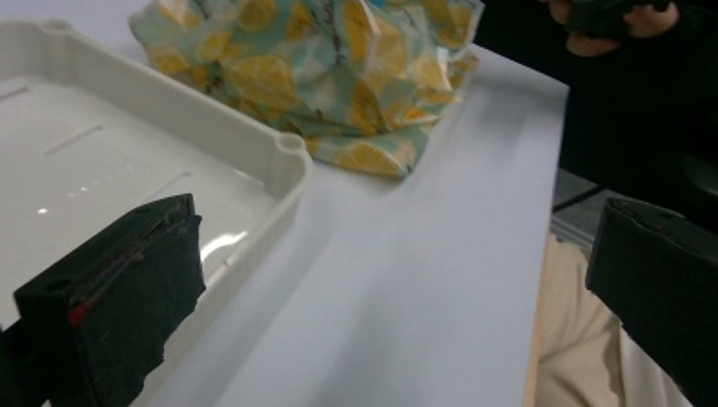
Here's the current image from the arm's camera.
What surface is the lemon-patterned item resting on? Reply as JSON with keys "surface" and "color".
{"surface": "table", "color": "white"}

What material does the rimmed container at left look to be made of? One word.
plastic

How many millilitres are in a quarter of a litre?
250 millilitres

How far does the camera sit from the cloth at 336,61, in centimeters? Digits only.
21

Taking depth into account, what's the distance between the cloth at 336,61 and point 53,2, in centimeters? Digits only.
28

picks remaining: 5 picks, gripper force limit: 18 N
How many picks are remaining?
There are 5 picks remaining.

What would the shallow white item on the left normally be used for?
holding or sorting items

